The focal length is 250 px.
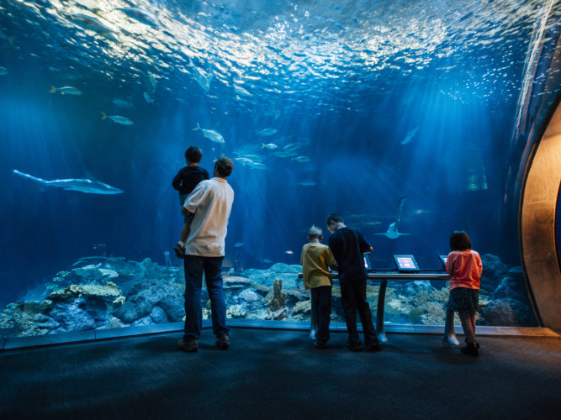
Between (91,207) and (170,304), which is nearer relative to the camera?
(170,304)

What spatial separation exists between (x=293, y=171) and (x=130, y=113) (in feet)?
51.1

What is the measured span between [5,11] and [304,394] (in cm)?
1382

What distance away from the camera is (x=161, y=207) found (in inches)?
845

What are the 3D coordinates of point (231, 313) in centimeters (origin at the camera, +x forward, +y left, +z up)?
(769, 151, -318)

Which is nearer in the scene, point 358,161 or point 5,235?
point 5,235

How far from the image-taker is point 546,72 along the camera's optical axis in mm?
3863

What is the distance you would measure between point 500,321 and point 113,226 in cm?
2306

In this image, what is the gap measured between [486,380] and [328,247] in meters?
1.76

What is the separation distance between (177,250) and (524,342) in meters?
4.34

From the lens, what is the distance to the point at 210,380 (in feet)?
5.92

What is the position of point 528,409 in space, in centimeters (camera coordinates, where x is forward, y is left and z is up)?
(162, -151, -122)

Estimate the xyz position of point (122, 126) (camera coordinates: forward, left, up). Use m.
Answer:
(17.94, 11.56, 6.10)

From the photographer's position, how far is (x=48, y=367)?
1.94m

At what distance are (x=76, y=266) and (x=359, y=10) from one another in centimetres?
2042

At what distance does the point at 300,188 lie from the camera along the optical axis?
88.0 feet

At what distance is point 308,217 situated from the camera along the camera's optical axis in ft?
81.8

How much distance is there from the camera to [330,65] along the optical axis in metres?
11.1

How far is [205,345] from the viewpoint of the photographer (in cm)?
267

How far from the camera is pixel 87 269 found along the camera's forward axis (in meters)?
12.6

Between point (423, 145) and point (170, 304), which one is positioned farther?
point (423, 145)

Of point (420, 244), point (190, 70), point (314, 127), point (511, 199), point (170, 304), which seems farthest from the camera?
point (420, 244)

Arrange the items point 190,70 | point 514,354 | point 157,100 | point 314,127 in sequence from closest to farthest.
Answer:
point 514,354, point 190,70, point 157,100, point 314,127
